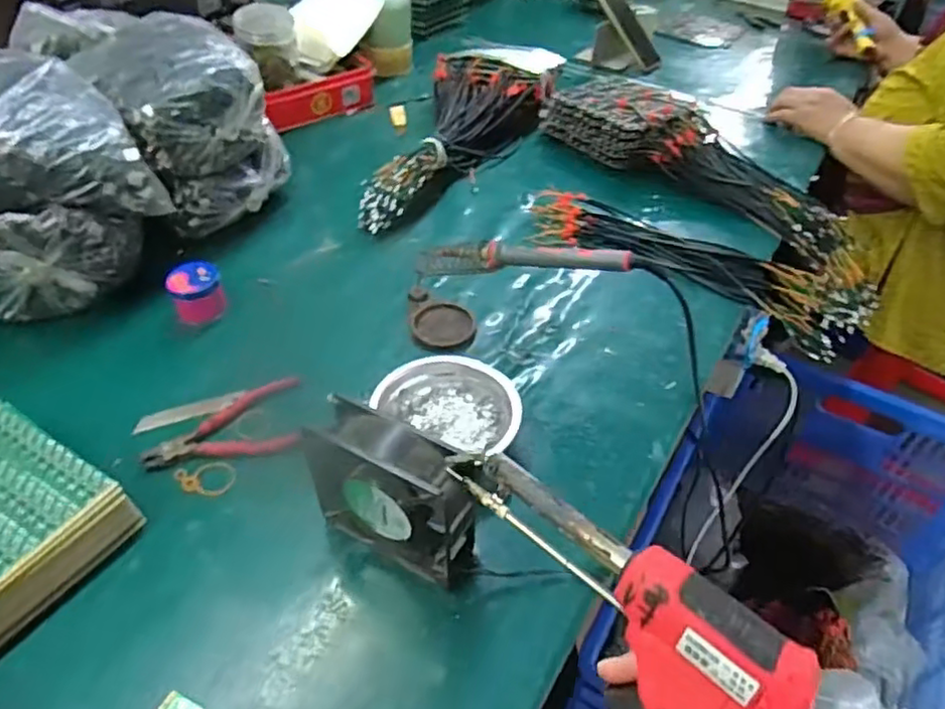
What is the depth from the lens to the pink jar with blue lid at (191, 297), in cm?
69.9
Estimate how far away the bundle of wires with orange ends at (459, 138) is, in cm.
91.8
